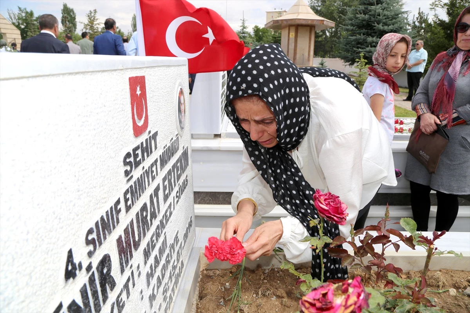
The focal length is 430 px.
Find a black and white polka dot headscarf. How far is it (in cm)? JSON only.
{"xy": [290, 134], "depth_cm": 125.5}
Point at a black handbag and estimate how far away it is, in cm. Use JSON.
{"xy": [427, 146], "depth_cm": 209.9}
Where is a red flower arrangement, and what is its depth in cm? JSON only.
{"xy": [225, 250], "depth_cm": 107.9}
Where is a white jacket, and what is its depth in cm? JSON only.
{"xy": [329, 159], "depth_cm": 120.7}
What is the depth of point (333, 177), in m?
1.212
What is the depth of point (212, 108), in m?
2.598
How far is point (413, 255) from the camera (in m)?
1.418
